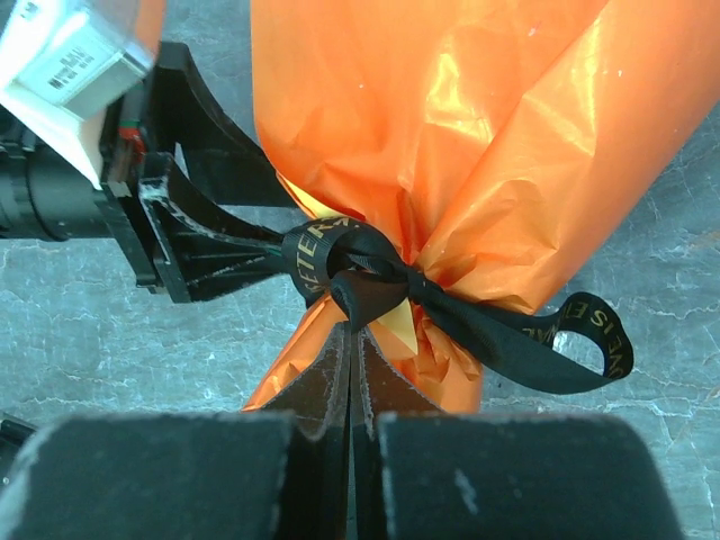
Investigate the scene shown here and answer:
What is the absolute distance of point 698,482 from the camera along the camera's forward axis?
0.827 ft

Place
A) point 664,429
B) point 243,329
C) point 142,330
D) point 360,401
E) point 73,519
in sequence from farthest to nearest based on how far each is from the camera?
point 142,330 > point 243,329 > point 664,429 > point 360,401 > point 73,519

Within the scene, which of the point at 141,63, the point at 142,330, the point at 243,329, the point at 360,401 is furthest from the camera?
the point at 142,330

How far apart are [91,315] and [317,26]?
35.0 cm

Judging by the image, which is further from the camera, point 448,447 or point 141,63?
point 141,63

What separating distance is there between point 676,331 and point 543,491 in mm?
282

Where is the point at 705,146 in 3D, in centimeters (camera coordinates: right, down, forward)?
(19.6, -7.0, 24.5)

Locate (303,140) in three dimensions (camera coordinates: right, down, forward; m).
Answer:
(-0.026, -0.062, 0.208)

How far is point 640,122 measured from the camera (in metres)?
0.15

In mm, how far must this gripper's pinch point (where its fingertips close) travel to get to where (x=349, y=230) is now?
49

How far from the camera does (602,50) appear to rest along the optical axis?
141 mm

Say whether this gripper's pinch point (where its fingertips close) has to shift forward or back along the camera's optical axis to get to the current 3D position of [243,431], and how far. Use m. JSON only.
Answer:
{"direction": "back", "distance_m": 0.115}

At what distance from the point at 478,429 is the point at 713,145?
29.5cm

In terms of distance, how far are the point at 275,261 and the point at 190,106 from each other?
8.9 cm

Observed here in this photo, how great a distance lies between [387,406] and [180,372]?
342 mm

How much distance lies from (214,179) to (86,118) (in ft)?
0.34

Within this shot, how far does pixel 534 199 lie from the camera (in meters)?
0.16

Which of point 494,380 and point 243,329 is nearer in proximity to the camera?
point 494,380

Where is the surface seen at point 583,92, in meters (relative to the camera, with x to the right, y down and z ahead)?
(0.075, -0.059, 0.145)

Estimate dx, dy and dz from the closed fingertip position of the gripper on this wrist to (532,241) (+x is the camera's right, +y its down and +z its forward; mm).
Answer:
(69, -32, 18)

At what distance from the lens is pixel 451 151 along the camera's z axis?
0.20m

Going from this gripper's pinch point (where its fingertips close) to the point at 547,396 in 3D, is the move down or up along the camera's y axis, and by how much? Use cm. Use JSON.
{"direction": "down", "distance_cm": 5.9}

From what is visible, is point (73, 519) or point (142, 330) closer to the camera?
point (73, 519)

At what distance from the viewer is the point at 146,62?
0.469 feet

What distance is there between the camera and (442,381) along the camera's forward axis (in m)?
0.18

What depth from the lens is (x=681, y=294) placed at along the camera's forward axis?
251 millimetres

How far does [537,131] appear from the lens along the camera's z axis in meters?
0.15
